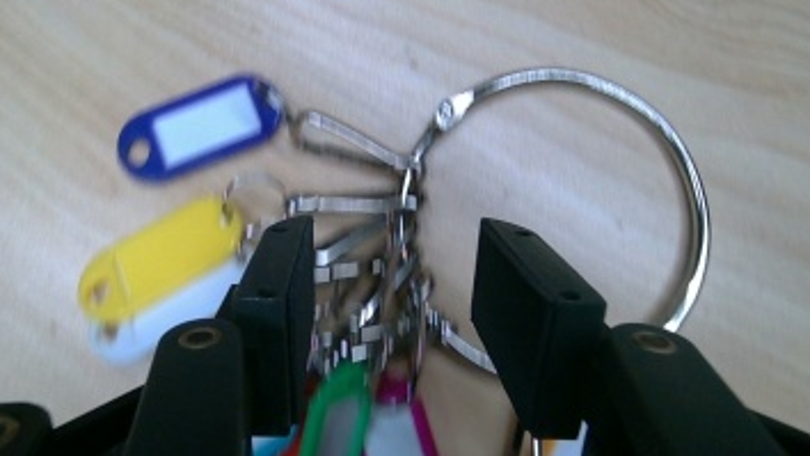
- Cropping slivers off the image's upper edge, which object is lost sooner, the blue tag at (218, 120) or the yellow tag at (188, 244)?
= the blue tag
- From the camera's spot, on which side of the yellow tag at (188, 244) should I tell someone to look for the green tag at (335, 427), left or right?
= right
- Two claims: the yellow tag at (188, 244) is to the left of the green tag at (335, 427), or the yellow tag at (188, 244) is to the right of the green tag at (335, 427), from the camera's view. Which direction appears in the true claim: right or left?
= left
